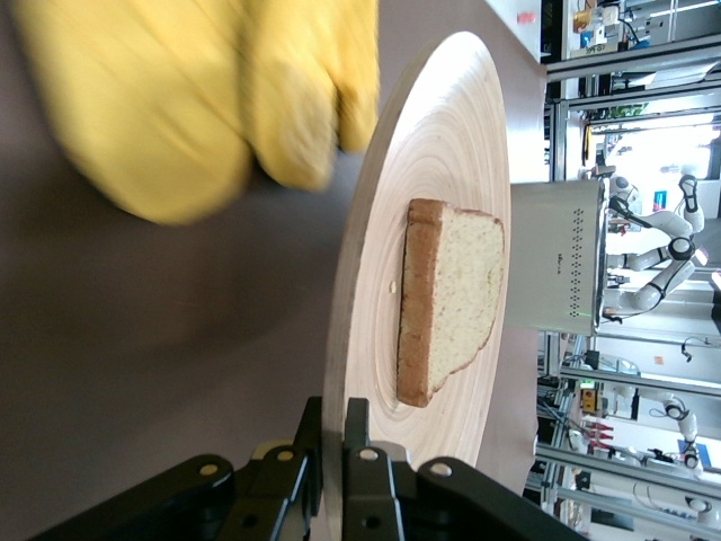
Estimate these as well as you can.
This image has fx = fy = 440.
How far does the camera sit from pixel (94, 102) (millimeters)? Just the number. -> 168
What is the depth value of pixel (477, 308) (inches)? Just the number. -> 10.9
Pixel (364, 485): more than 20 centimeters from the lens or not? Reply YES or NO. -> NO
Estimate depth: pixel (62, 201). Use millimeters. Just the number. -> 172
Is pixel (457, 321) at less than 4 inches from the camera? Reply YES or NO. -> NO
